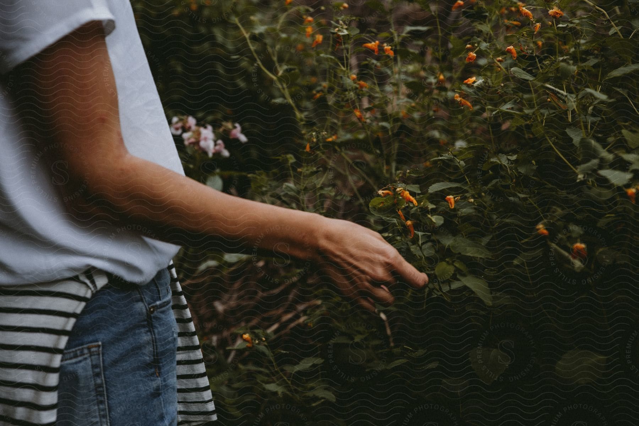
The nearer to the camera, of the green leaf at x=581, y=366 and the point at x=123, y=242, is the point at x=123, y=242.
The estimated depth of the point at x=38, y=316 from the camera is 63 cm.
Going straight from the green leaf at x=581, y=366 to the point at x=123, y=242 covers 54 cm.
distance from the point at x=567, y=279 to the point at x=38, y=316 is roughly 57 cm
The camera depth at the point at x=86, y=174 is 60 cm.
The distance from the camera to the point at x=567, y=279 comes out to 78 cm.
